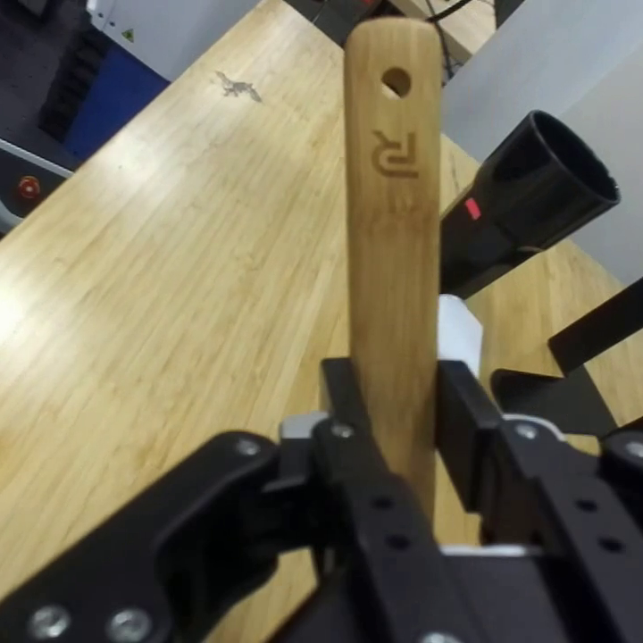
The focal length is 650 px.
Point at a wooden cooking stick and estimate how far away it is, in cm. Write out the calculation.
Pixel: (391, 45)
Opposite edges: (348, 267), (438, 267)
Apparent size = 438 − 348 = 90 px
Real size ≈ 2.1 cm
Distance = focal length × real size / apparent size = 650 × 2.1 / 90 = 15.2 cm
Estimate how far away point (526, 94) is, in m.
0.87
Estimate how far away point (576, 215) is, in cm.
39.6
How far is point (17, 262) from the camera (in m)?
0.28
